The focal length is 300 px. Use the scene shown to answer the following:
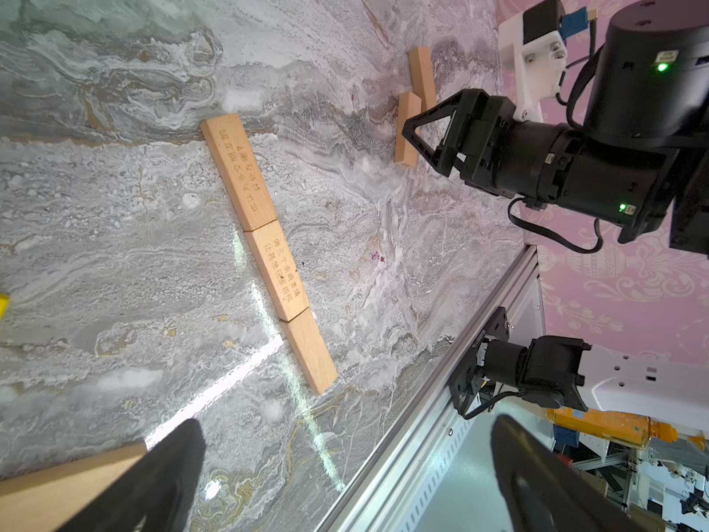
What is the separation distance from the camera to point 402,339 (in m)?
0.373

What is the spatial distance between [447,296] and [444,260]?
0.051m

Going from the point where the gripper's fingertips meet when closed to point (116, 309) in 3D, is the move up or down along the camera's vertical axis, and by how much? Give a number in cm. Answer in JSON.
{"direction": "up", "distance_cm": 2.4}

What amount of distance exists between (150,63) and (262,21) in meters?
0.095

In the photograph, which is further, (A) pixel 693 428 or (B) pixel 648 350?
(B) pixel 648 350

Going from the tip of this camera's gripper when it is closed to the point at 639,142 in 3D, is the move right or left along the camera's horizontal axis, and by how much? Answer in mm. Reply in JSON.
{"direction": "right", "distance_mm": 173}

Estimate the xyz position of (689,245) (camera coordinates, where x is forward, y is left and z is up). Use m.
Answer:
(0.190, -0.209, 0.012)

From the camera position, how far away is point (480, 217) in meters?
0.498

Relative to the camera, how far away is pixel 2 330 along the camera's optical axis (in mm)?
147

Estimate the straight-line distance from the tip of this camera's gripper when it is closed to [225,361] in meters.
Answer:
0.163

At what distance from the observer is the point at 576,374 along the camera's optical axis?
39.2cm

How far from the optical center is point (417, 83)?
35.4 cm

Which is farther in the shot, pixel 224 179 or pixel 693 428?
pixel 693 428

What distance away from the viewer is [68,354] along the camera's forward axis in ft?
0.541

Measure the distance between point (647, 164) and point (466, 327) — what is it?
33.0 centimetres

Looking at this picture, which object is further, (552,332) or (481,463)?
(552,332)

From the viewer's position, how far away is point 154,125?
0.608 ft

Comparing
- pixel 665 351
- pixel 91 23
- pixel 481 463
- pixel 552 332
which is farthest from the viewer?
pixel 552 332

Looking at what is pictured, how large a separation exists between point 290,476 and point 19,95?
12.25 inches

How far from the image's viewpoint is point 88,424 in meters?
0.173

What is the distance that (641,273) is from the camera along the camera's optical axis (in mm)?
591

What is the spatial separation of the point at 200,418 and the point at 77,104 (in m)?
0.200

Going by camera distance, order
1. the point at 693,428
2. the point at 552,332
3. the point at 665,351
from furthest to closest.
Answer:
the point at 552,332 → the point at 665,351 → the point at 693,428

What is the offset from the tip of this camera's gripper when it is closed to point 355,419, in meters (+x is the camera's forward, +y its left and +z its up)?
(0.229, -0.002, -0.106)

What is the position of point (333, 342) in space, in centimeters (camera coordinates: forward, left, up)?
(29.8, 2.2, -7.1)

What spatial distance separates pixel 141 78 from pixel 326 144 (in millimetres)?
144

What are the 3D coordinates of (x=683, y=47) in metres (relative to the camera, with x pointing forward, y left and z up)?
(0.148, -0.161, 0.100)
